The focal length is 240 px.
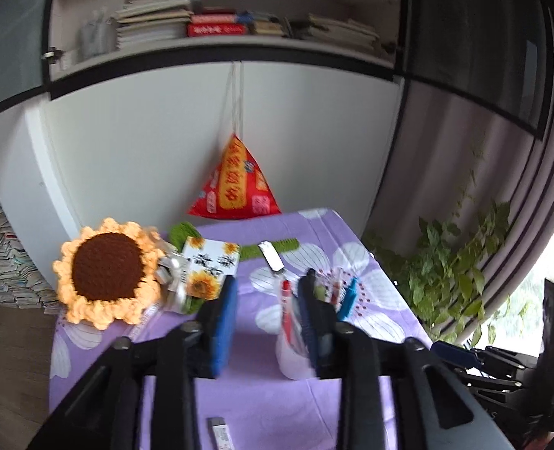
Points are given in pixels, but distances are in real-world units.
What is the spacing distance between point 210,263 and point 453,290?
0.678 metres

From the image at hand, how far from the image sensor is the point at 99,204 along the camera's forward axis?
52.2cm

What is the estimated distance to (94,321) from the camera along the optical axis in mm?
221

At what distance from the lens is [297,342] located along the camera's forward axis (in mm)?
194

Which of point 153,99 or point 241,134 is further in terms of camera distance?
point 241,134

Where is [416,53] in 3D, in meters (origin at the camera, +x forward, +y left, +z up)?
(0.504, -0.455, 0.549)

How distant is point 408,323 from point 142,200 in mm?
672

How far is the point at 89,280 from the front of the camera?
245mm

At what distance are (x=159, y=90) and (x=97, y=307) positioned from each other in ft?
1.502

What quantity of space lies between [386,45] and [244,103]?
55.3 centimetres

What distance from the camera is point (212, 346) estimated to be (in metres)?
0.068

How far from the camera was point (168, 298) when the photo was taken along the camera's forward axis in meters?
0.289

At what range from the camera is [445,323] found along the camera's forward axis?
0.569 metres

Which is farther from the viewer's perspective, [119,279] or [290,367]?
[119,279]

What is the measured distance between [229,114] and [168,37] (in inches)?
10.48

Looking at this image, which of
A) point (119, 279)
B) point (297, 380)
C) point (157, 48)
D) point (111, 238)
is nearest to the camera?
point (297, 380)

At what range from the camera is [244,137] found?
22.46 inches

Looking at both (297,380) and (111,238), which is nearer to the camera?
(297,380)

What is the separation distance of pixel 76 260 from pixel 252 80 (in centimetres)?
52.3

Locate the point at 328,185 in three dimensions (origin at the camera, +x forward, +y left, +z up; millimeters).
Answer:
(764, -173, 133)

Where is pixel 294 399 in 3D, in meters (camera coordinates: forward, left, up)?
(0.224, -0.023, -0.209)

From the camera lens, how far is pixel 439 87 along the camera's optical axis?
463mm

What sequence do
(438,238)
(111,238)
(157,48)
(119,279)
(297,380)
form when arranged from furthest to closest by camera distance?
(438,238) > (157,48) > (111,238) > (119,279) > (297,380)
